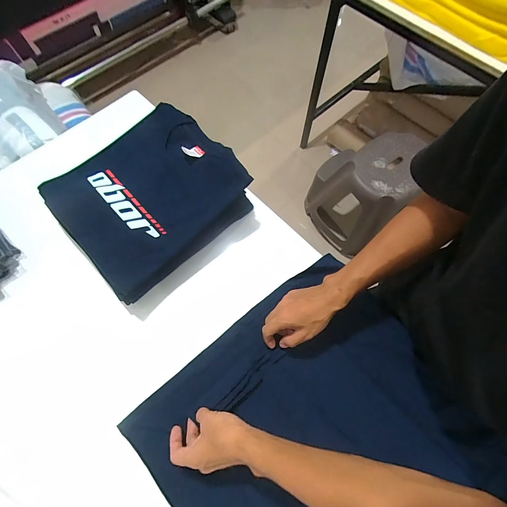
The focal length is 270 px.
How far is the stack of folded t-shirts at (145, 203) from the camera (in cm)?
56.4
